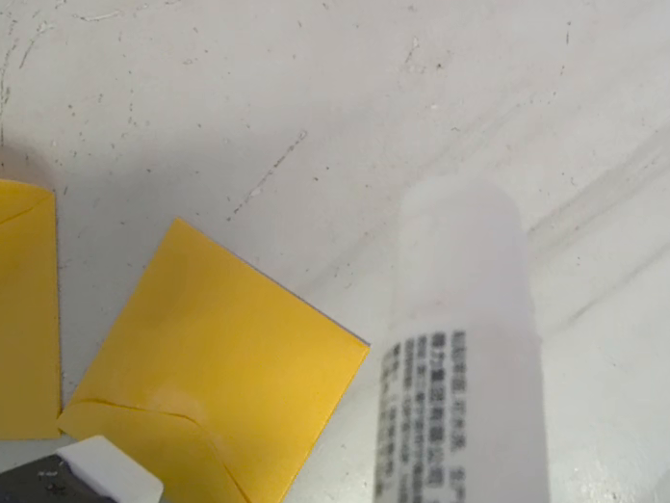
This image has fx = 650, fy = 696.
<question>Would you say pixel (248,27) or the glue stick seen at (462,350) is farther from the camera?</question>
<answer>pixel (248,27)</answer>
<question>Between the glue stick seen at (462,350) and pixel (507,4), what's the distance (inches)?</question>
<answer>9.5 inches</answer>
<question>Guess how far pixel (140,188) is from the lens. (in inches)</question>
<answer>13.1 inches</answer>
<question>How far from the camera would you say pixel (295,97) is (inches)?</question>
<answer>12.4 inches</answer>
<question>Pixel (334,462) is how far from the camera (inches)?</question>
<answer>12.8 inches</answer>
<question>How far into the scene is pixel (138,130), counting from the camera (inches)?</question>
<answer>13.0 inches</answer>
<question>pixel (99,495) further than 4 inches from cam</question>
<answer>yes</answer>
